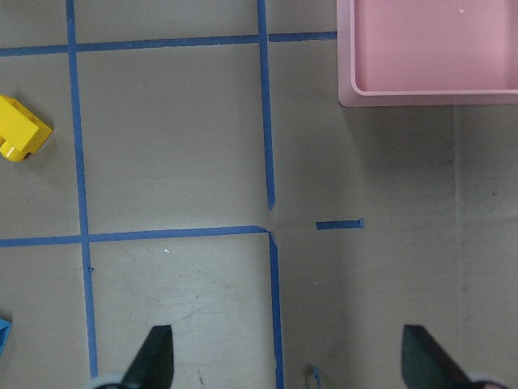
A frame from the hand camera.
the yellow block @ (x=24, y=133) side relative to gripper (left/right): left
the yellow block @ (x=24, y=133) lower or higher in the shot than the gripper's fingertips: higher
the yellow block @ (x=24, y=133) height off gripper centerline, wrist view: 99 mm up
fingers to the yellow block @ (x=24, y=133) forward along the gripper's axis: 293 mm
